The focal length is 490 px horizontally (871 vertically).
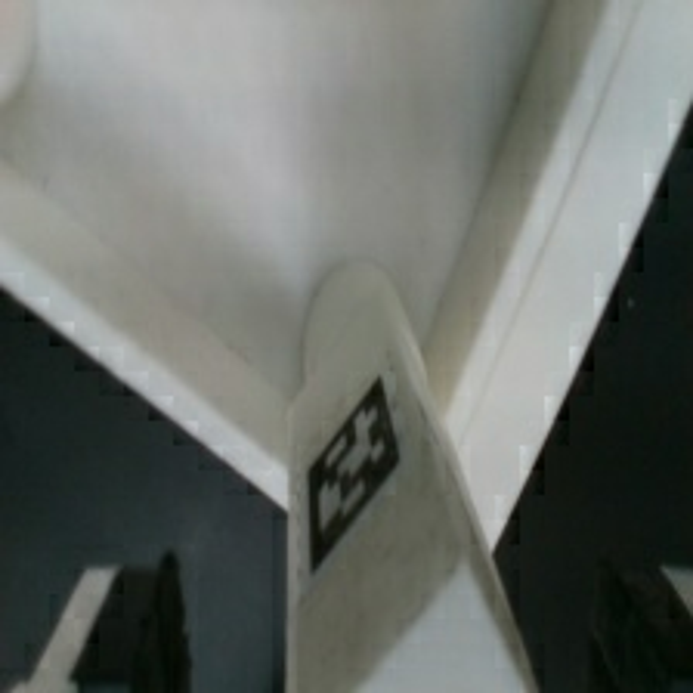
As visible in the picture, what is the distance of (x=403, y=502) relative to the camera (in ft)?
0.260

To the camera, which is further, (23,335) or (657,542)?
(657,542)

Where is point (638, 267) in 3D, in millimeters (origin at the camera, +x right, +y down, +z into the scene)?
(95, -14, 162)

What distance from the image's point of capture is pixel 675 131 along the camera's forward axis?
0.123m

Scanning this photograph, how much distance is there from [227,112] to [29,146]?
5.3 cm

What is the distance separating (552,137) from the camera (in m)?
0.123

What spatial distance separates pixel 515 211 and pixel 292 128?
6.2 centimetres

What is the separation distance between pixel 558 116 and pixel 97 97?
120 mm

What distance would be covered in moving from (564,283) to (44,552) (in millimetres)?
167

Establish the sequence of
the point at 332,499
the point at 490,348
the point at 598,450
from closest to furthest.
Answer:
the point at 332,499
the point at 490,348
the point at 598,450

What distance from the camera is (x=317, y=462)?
4.13 inches

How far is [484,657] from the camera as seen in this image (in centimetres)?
6.9

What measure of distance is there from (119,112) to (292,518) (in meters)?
0.081

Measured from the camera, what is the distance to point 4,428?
0.493ft

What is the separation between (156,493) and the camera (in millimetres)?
161

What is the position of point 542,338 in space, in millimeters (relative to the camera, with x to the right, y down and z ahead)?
(52, 0, 132)

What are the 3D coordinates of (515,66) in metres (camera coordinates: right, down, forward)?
(0.047, -0.044, 0.141)

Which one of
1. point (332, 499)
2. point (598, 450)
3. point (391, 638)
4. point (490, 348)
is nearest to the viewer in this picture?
point (391, 638)

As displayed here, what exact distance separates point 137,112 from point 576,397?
14.8 cm

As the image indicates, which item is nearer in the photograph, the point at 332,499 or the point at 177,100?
the point at 332,499

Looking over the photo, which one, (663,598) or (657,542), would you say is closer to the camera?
(663,598)

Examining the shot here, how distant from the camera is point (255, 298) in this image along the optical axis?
0.147 m

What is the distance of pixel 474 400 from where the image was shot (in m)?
0.134
